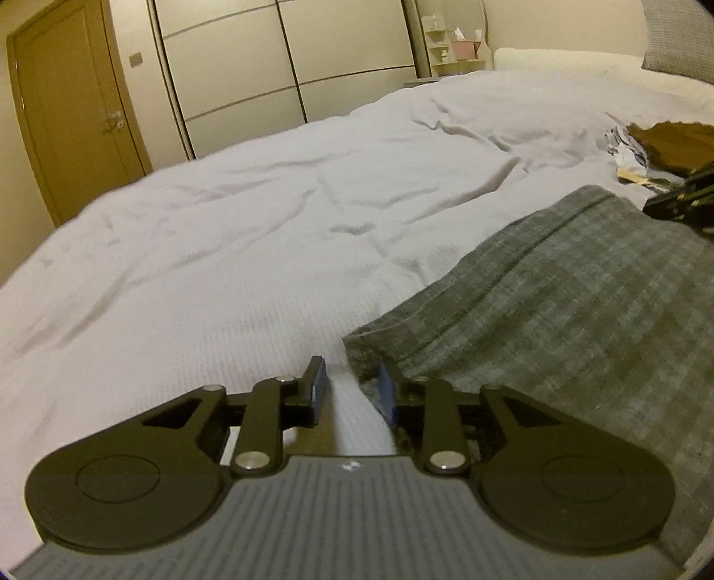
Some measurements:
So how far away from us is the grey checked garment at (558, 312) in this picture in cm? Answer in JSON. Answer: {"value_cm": 13.7}
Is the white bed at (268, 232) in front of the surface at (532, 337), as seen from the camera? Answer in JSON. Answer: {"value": false}
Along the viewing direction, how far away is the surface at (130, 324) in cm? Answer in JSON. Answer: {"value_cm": 26.5}
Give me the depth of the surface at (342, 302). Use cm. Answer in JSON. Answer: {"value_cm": 22.7}
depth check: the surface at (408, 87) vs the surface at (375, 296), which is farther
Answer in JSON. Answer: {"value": "surface at (408, 87)"}
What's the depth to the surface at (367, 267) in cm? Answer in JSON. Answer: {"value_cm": 26.4}
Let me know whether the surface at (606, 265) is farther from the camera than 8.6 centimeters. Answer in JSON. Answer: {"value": true}
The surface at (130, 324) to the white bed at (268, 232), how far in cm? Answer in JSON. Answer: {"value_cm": 18.8}
